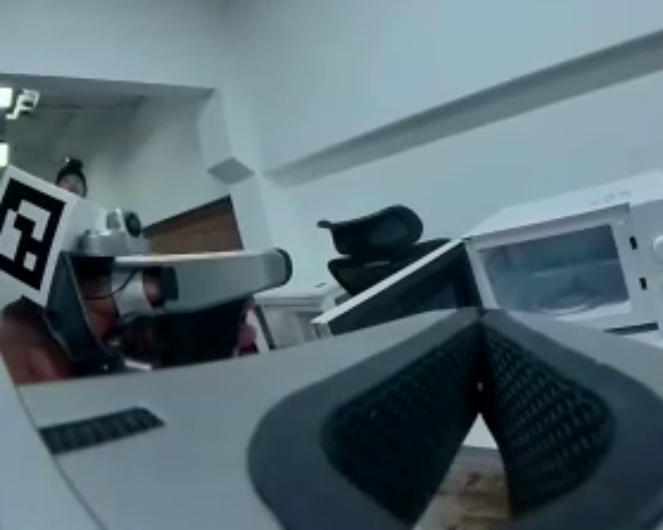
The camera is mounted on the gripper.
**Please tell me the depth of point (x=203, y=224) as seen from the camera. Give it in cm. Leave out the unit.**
350.9

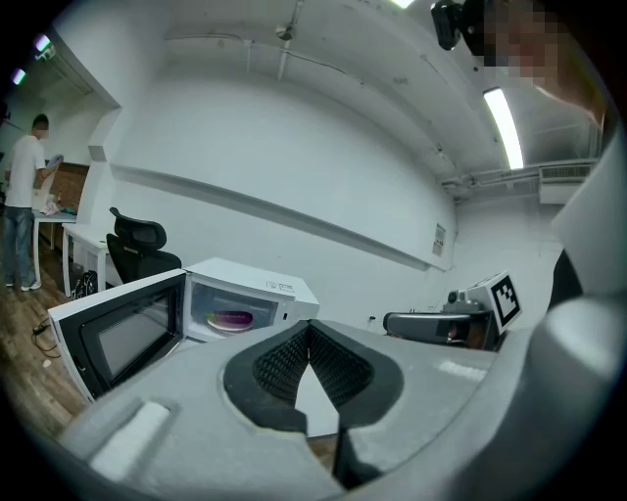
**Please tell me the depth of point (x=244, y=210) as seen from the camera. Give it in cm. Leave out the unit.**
139.3

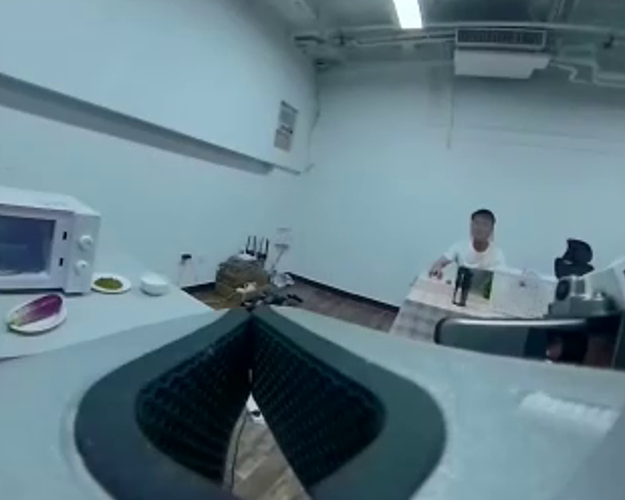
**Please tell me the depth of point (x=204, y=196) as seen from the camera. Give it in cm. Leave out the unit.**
265.4

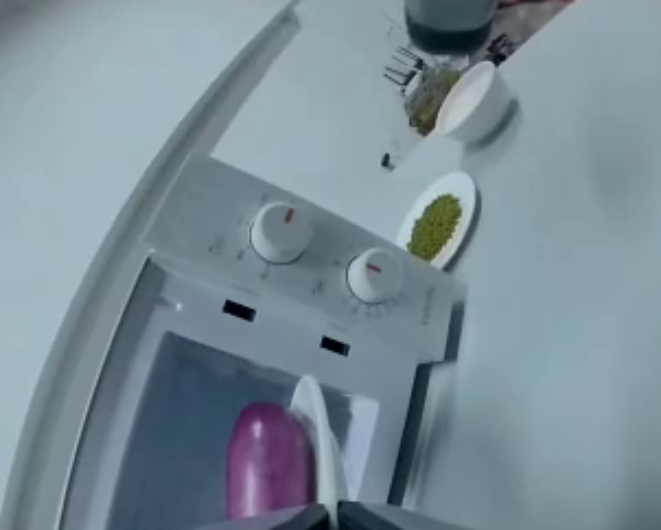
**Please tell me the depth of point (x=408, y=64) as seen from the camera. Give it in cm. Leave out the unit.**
263.1

